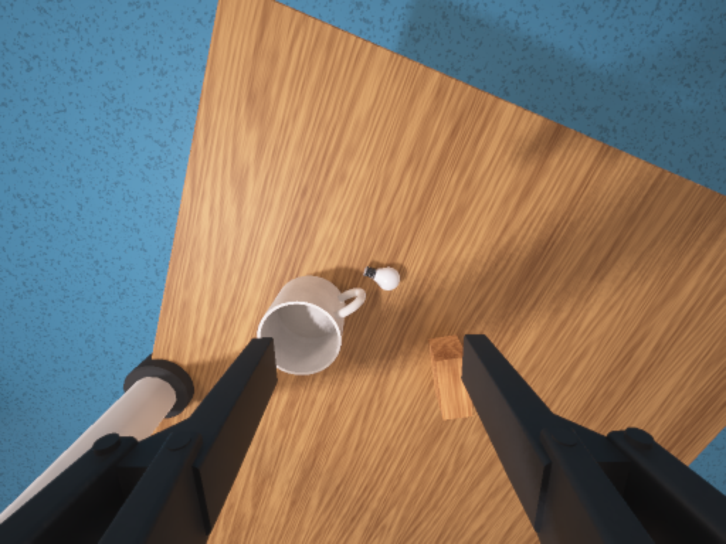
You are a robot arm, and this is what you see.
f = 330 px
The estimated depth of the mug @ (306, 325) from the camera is 0.439 m.
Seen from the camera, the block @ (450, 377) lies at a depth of 0.406 m.
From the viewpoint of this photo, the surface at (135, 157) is 0.949 m away.
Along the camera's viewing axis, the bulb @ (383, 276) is 0.393 m out.
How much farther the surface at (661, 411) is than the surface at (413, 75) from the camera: 0.138 m.
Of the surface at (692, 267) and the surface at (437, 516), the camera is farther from the surface at (437, 516).
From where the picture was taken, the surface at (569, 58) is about 0.859 m away.
